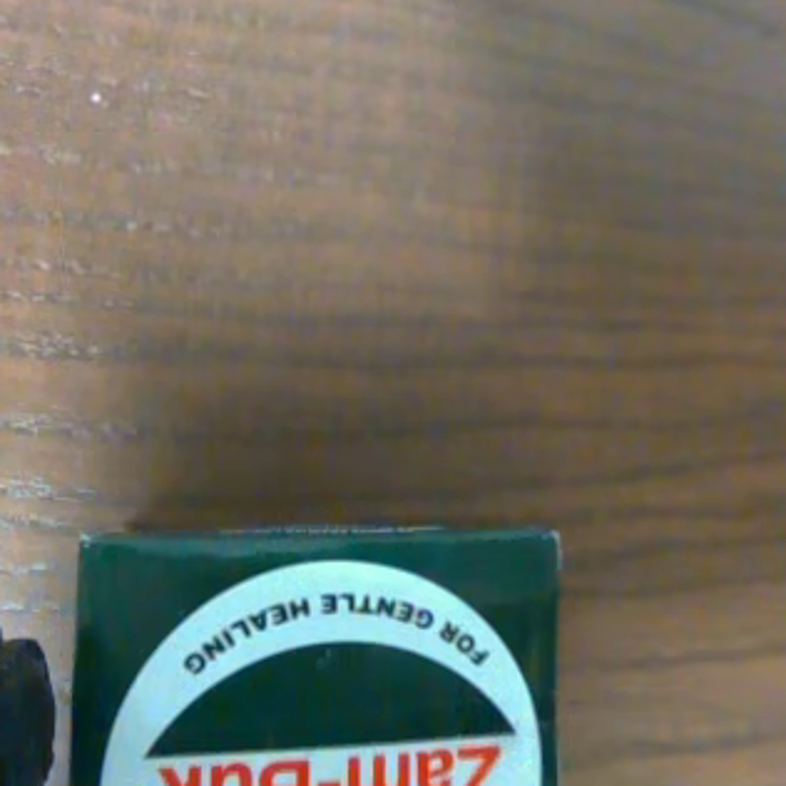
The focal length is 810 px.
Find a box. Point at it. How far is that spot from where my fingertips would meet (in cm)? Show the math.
Where the fingertips would meet: at (446, 712), depth ~ 9.5 cm
Box: at (314, 665), depth ~ 9.6 cm
Ahead = object depth - fingertip depth = 9.6 - 9.5 = 0.1 cm
Right of the fingertips ~ -1.6 cm
Down from the fingertips ~ -0.5 cm
Distance = sqrt(ahead**2 + right**2 + down**2) = sqrt(0.1**2 + (-1.6)**2 + (-0.5)**2) = 1.7 cm
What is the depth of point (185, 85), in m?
0.14
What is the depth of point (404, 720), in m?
0.10
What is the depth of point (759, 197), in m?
0.16
